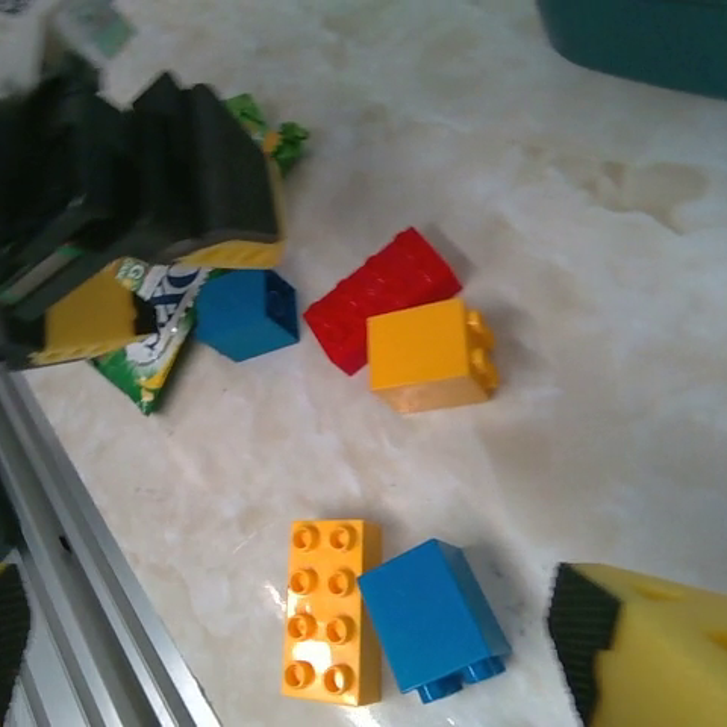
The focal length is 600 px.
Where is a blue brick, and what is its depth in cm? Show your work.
Pixel: (432, 614)
Edge pixels: (403, 553), (463, 687)
Size in the image = √((463 − 403)² + (687 − 553)²) = 147 px
True size ≈ 4.8 cm
Depth = focal length × true size ÷ size in the image = 600 × 4.8 ÷ 147 = 19.6 cm
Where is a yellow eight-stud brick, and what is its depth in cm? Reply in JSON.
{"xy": [332, 611], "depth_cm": 21.8}
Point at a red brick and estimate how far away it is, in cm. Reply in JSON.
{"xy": [382, 296], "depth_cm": 25.5}
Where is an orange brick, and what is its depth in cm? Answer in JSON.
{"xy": [427, 353], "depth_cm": 22.1}
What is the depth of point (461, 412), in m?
0.239
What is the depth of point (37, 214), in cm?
16.4
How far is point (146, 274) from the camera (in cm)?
33.2
